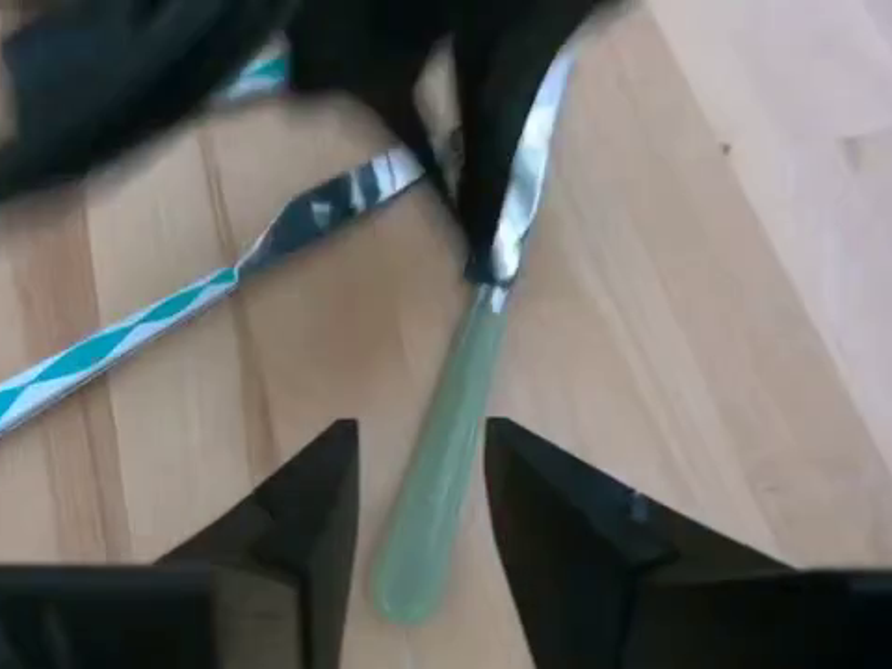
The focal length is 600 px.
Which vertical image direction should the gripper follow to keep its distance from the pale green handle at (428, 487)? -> up
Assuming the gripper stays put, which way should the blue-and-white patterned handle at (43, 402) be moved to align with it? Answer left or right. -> right
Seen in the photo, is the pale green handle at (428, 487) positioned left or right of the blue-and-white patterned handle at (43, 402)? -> right
